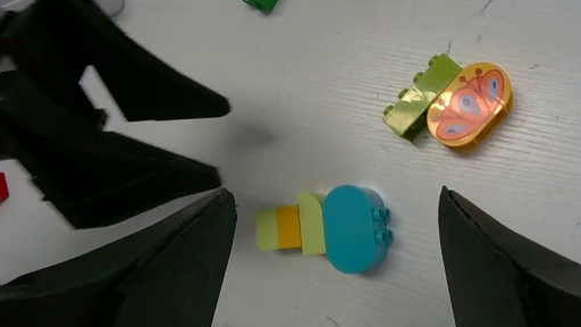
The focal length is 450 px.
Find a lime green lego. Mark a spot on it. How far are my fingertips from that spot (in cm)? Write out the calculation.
Where the fingertips would meet: pixel (336, 199), depth ≈ 14.9 cm
Lime green lego: pixel (404, 117), depth ≈ 31.5 cm
Ahead = object depth - fingertip depth = 31.5 - 14.9 = 16.6 cm
Right of the fingertips ≈ 4.1 cm
Down from the fingertips ≈ -3.9 cm
Distance = sqrt(ahead^2 + right^2 + down^2) = sqrt(16.6^2 + 4.1^2 + (-3.9)^2) = 17.5 cm
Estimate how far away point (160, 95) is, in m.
0.305
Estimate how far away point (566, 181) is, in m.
0.301
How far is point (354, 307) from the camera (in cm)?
34.5
